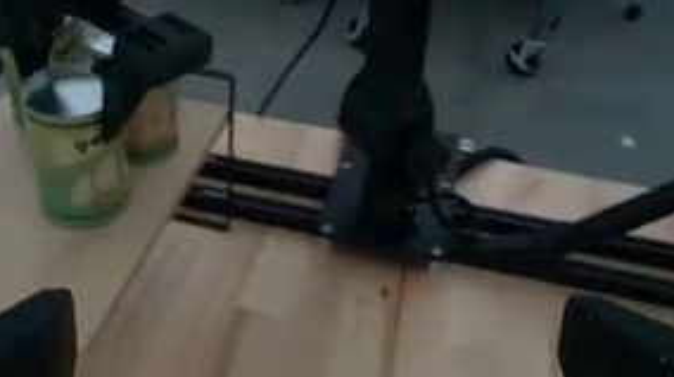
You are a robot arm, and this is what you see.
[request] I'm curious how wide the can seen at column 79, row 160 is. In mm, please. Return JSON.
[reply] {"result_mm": 66}
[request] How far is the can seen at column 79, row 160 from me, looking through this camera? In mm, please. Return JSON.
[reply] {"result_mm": 522}
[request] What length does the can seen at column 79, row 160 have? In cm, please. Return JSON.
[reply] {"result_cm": 11.2}
